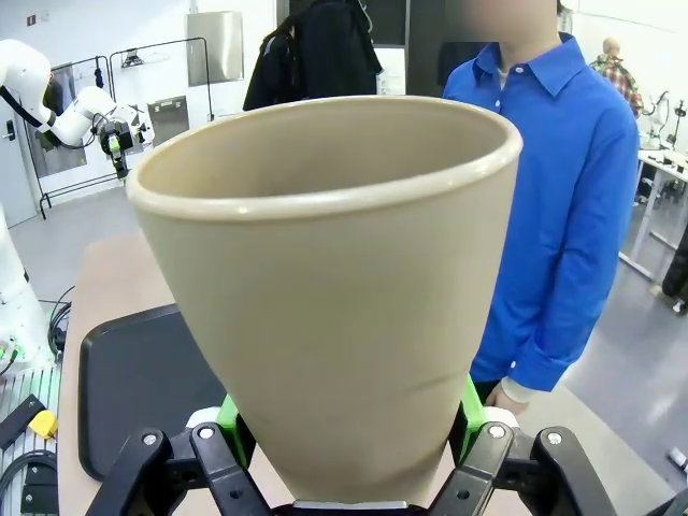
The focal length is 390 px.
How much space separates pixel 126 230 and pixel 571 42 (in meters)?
3.183

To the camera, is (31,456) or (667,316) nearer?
(31,456)

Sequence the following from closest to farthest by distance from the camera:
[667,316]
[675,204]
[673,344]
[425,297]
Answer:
[425,297]
[673,344]
[667,316]
[675,204]

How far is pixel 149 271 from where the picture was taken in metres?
0.792

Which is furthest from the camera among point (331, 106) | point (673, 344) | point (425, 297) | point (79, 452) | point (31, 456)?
point (673, 344)

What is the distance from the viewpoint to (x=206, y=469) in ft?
0.274

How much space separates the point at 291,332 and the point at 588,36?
18.110ft

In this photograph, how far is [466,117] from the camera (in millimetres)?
88

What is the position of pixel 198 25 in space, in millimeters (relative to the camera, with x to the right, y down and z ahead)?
(-1519, -2489, 3288)

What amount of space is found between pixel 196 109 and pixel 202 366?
3850 millimetres

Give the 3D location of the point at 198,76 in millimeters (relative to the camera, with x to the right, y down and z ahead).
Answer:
(-1536, -1979, 3543)

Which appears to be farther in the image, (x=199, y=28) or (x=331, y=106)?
(x=199, y=28)

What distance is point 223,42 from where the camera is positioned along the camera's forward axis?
11.554 feet

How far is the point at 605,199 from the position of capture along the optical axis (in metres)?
0.468

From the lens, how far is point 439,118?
96 mm

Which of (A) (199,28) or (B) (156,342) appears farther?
(A) (199,28)

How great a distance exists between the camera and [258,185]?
0.112 meters

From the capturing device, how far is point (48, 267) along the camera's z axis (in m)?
2.375

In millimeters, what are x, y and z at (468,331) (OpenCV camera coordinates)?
(25, 13, 76)

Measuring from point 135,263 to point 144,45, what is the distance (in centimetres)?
351.1

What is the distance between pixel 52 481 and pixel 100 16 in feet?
13.516

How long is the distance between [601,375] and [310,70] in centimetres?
228.3

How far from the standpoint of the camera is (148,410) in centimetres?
48.7
